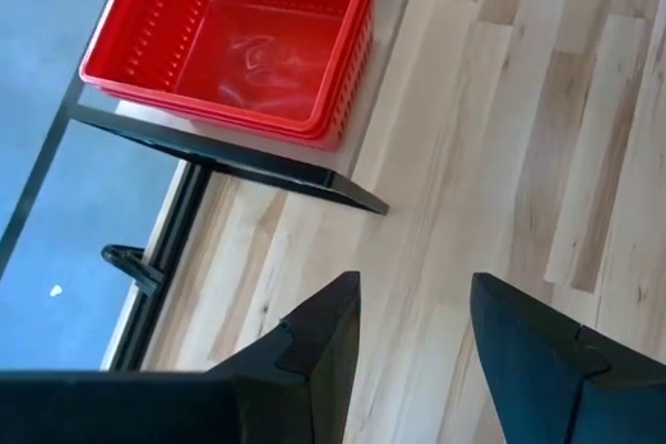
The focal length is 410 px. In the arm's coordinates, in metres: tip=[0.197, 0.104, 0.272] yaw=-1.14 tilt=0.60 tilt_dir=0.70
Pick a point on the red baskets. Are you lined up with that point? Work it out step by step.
Red baskets: pixel (231, 51)
Where the gripper would land, going straight down: (455, 310)
Gap right in the image ≈ -0.150 m
Gap up in the image ≈ 0.184 m
Image right, in the arm's axes = (cos(yaw), sin(yaw)) = (cos(-1.14), sin(-1.14)) = (0.418, -0.909)
Image up, in the arm's axes = (-sin(yaw), cos(yaw)) = (0.909, 0.418)
Move = gap right × image right + gap up × image up = -0.150 × (0.418, -0.909) + 0.184 × (0.909, 0.418) = (0.105, 0.213) m
New position = tip + move = (0.197, 0.104) + (0.105, 0.213) = (0.302, 0.317) m
Distance to move = √(0.105² + 0.213²) = 0.237 m
Lined up (within 0.02 m)? 0.237 ≥ 0.02, so no
